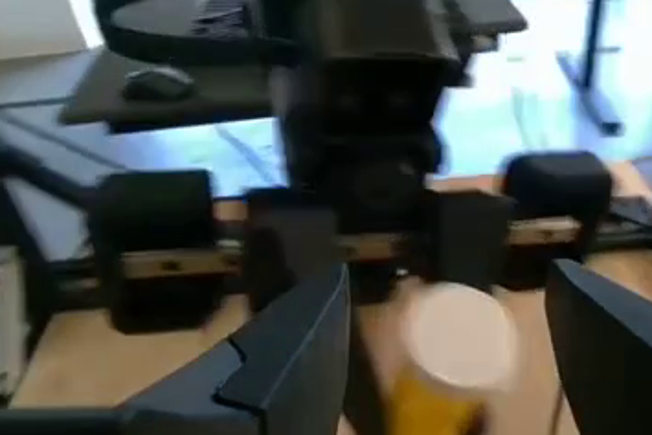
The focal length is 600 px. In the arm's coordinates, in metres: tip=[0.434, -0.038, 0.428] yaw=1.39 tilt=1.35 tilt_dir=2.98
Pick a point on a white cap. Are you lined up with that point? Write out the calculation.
White cap: pixel (460, 340)
Spot straight below the gripper: (458, 397)
Offset right in the picture ≈ 0.002 m
Offset up in the picture ≈ 0.014 m
Picture right, in the arm's axes = (cos(yaw), sin(yaw)) = (cos(1.39), sin(1.39)) = (0.180, 0.984)
Picture up, in the arm's axes = (-sin(yaw), cos(yaw)) = (-0.984, 0.180)
Move = offset right * picture right + offset up * picture up = 0.002 * (0.180, 0.984) + 0.014 * (-0.984, 0.180) = (-0.013, 0.004) m
Goal = tip + move = (0.434, -0.038) + (-0.013, 0.004) = (0.421, -0.034) m
Distance to move = sqrt((-0.013)^2 + 0.004^2) = 0.014 m
Lined up (within 0.02 m)? 0.014 < 0.02, so yes
